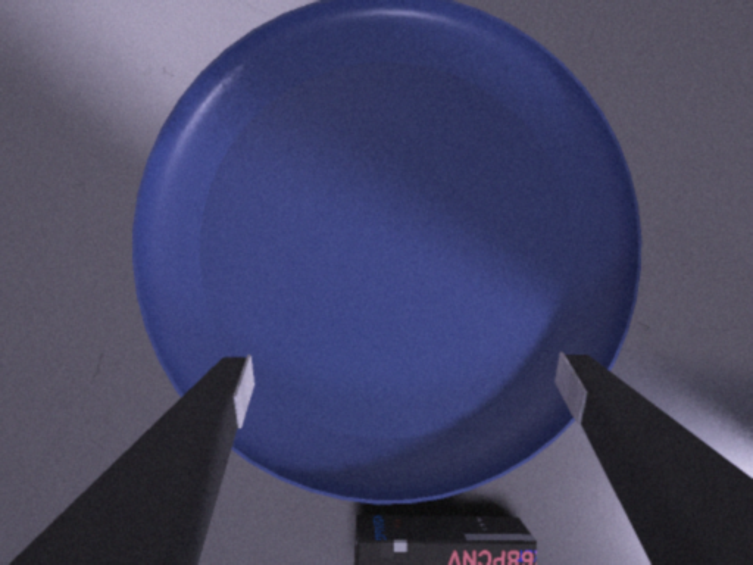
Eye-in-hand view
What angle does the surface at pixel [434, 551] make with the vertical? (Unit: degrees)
approximately 89°
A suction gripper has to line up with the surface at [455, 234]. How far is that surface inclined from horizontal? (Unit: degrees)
approximately 0°
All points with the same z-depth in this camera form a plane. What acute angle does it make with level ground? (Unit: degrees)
approximately 4°
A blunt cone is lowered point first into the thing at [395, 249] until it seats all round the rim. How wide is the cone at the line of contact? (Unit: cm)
approximately 20 centimeters
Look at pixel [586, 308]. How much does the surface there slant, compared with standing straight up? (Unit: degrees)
approximately 67°
